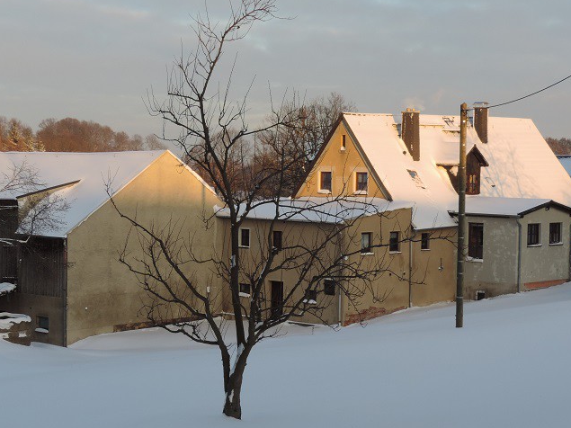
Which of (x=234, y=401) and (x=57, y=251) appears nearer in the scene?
(x=234, y=401)

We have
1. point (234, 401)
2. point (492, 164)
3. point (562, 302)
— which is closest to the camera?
point (234, 401)

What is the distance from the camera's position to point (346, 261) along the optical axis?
30411 millimetres

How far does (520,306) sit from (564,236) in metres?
7.65

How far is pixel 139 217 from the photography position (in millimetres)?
33966

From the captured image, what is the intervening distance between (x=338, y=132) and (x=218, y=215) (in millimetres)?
8494

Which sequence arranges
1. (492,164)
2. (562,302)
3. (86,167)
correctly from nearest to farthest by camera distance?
(562,302), (86,167), (492,164)

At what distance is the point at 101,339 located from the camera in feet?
104

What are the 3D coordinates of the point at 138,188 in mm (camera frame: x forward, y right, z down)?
(33981, -6628, -1156)

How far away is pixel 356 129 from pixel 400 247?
8480 mm

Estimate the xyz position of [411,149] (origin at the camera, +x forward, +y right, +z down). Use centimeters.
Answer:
(4080, 681, -347)

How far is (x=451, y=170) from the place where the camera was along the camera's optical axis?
4136 centimetres

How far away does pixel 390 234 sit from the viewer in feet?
112

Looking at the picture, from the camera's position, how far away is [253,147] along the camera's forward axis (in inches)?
560

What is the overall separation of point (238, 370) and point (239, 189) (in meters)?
5.19

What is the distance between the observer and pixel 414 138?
40.9m

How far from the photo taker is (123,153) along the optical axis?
3670 cm

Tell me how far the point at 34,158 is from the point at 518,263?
24.0m

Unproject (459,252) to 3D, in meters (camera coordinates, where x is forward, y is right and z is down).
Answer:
(22.69, 5.25, 1.16)

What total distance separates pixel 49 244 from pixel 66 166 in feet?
21.1

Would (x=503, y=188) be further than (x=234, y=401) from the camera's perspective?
Yes

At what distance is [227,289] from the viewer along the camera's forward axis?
1453 inches
